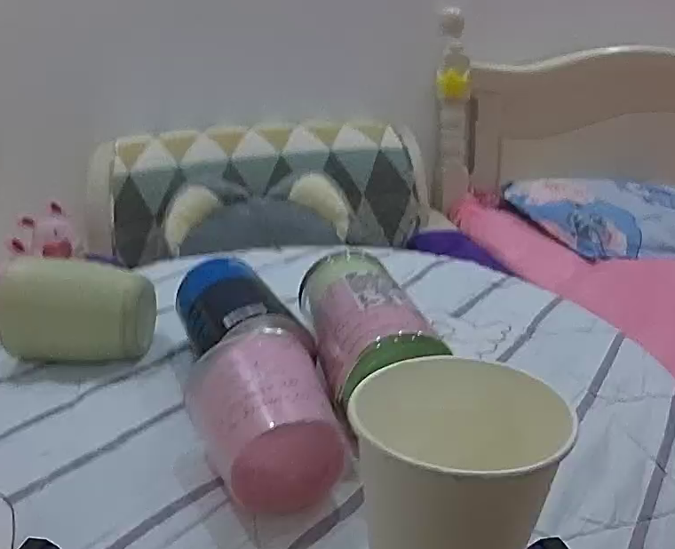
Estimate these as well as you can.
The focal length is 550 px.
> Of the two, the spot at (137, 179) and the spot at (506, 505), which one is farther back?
Farther: the spot at (137, 179)
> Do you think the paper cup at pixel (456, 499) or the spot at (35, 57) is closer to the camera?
Looks like the paper cup at pixel (456, 499).
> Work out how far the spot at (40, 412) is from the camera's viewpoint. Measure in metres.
About 0.295 metres.
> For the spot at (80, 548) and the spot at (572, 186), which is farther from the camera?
The more distant is the spot at (572, 186).
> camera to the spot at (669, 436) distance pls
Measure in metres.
It's about 0.272 metres away.
